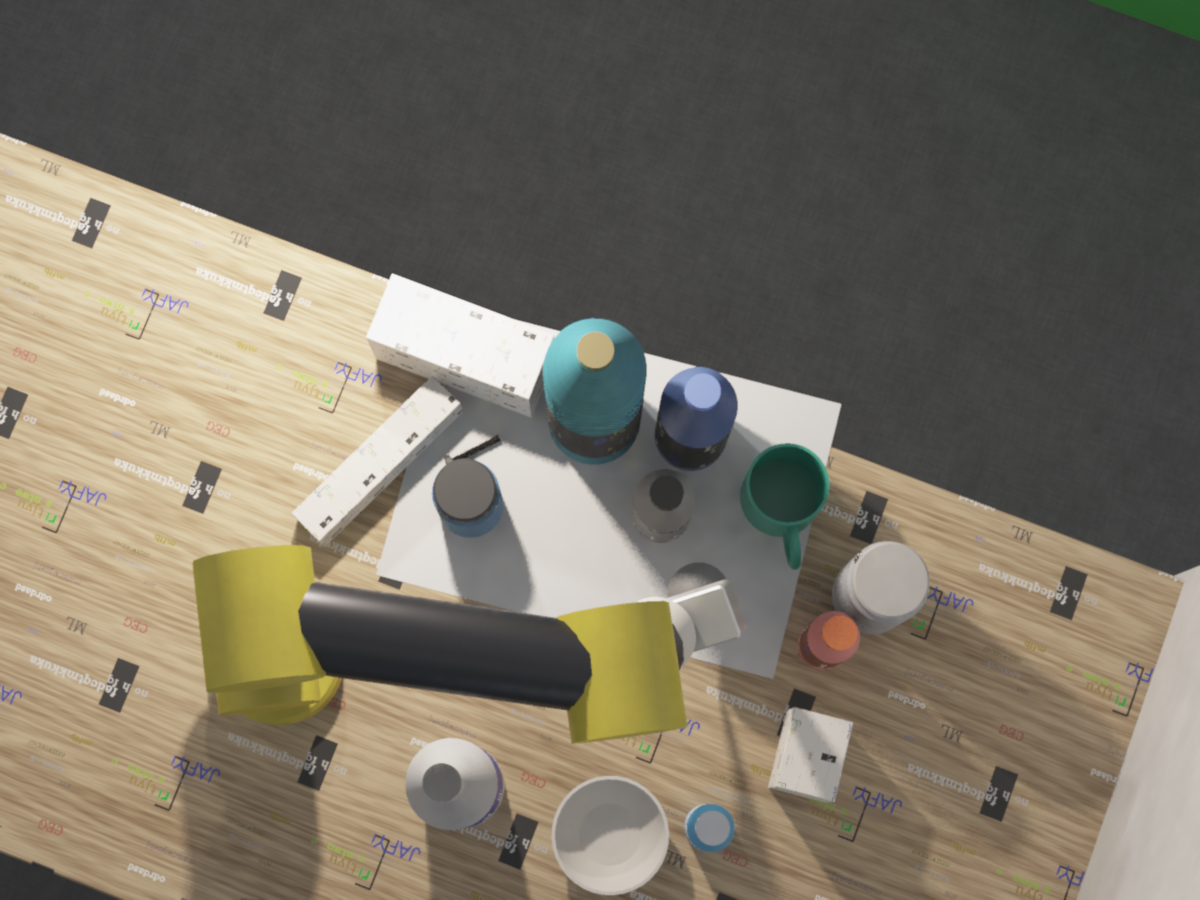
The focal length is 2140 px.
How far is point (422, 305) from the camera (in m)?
1.950
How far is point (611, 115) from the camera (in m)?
3.003
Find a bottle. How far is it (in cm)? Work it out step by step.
Location: (695, 418)
Edge pixels: (658, 411), (732, 426)
Size in pixels = √((732 − 658)² + (426 − 411)²) = 76 px
True size ≈ 6.6 cm
Depth = focal length × true size ÷ size in pixels = 2140 × 6.6 ÷ 76 = 185.8 cm
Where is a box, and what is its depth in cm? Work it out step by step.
Location: (378, 461)
Edge pixels: (308, 529), (448, 392)
Size in pixels = √((448 − 308)² + (529 − 392)²) = 196 px
True size ≈ 18.1 cm
Depth = focal length × true size ÷ size in pixels = 2140 × 18.1 ÷ 196 = 197.6 cm
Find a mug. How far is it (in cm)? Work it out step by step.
Location: (785, 494)
Edge pixels: (767, 534), (802, 446)
Size in pixels = √((802 − 767)² + (534 − 446)²) = 95 px
True size ≈ 8.7 cm
Depth = focal length × true size ÷ size in pixels = 2140 × 8.7 ÷ 95 = 196.0 cm
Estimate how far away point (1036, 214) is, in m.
2.982
